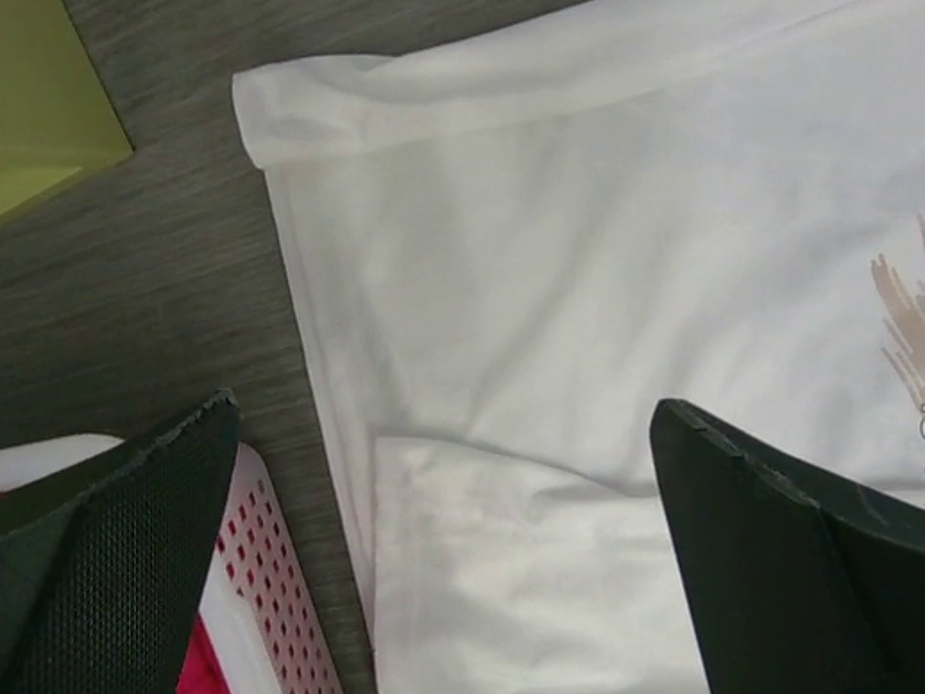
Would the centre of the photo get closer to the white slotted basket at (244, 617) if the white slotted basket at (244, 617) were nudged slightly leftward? no
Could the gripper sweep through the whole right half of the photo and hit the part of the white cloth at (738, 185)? yes
